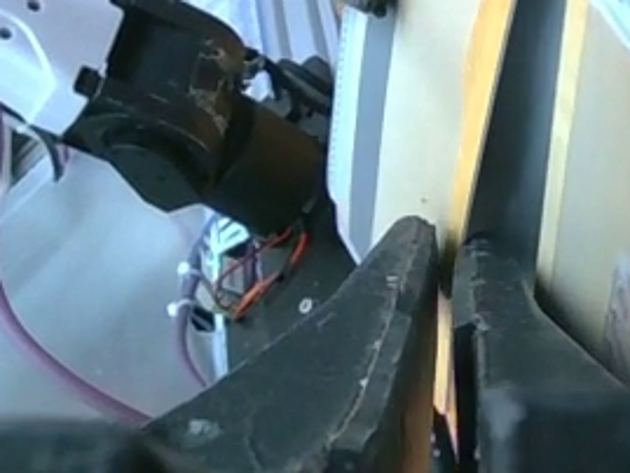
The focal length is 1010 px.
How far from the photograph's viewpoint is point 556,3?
0.109 m

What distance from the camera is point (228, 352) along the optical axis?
0.572 metres

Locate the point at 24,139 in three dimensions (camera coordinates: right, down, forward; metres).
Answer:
(-0.258, -0.091, 0.964)

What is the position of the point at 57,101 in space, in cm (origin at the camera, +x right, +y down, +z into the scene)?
(-11.3, -6.2, 47.2)

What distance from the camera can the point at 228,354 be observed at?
57.2cm

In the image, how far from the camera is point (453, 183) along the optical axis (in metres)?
0.142

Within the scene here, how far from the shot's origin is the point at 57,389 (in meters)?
0.715

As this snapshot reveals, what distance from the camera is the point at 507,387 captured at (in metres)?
0.086

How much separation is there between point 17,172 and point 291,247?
470 millimetres

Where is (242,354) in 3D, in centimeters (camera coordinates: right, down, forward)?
(-3.6, 6.2, 56.1)

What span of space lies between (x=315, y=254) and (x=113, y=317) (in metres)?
0.205

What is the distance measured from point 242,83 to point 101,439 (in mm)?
485

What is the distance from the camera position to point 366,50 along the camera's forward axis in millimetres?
172

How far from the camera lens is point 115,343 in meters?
0.680

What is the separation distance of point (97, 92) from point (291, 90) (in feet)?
0.540

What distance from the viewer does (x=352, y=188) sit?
192mm
